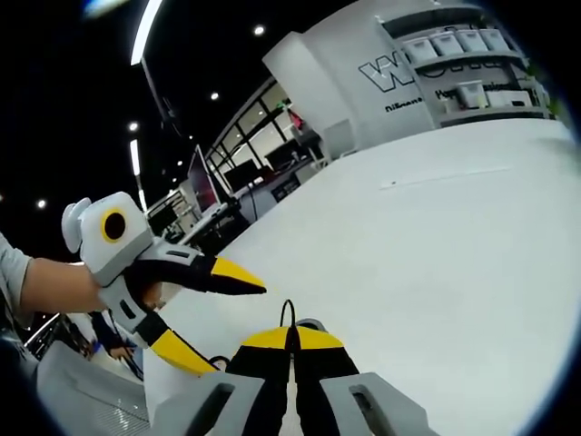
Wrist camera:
- depth reading for point (418, 212): 23.1 centimetres
- point (379, 160) camera depth: 57.8 centimetres
- more distant: point (348, 124) or point (277, 292): point (348, 124)
- dist point (322, 187) to point (418, 212): 41.3 centimetres
- point (143, 186) depth beyond point (391, 375): 341.5 centimetres
- point (322, 187) depth from viewpoint: 61.9 centimetres
- point (391, 375) ↔ point (143, 186) distance: 511.5 centimetres
